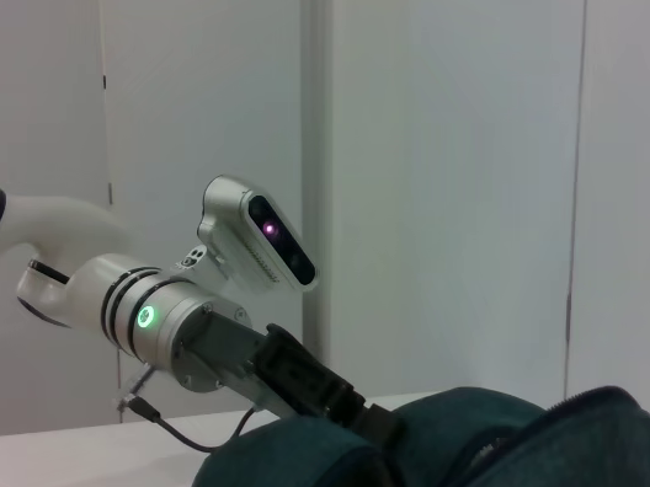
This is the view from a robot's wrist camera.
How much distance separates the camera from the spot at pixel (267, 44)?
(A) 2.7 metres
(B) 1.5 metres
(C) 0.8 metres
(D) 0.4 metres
(B) 1.5 metres
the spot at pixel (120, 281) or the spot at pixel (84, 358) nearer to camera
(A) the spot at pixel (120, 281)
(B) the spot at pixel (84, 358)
(A) the spot at pixel (120, 281)
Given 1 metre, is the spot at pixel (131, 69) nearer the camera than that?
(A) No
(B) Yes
(A) No
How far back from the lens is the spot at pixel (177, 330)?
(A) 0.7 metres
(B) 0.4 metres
(B) 0.4 metres
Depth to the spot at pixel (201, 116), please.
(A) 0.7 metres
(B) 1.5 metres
(B) 1.5 metres
